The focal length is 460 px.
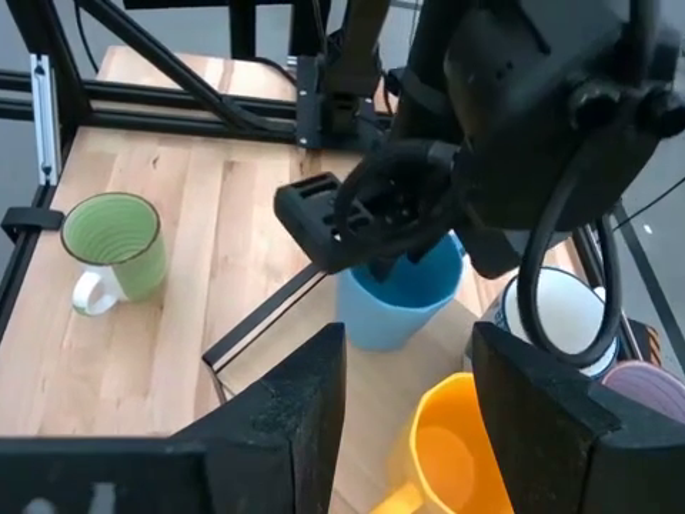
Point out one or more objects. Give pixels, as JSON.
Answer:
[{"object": "blue mug", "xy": [400, 297]}]

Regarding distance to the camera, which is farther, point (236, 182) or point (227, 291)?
point (236, 182)

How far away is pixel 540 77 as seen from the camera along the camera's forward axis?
13.3cm

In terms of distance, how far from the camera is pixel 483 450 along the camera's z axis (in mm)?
330

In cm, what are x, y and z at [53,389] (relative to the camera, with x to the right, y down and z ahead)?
(-28.5, 13.1, 47.1)

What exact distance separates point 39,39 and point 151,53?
0.124 meters

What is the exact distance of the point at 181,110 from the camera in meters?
0.703

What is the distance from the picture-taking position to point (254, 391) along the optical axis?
0.071 meters

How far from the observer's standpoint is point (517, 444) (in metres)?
0.079

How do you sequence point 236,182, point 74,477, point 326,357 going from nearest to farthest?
1. point 74,477
2. point 326,357
3. point 236,182

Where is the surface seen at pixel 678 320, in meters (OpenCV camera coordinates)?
(1.320, 0.250, 1.728)

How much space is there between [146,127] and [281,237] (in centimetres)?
26.2

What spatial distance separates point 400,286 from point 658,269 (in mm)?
1974

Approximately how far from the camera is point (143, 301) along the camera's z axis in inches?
21.07

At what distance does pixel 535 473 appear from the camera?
72 millimetres

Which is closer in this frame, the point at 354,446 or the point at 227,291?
the point at 354,446

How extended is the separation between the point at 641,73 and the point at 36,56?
0.672 metres

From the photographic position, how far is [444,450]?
0.346 meters
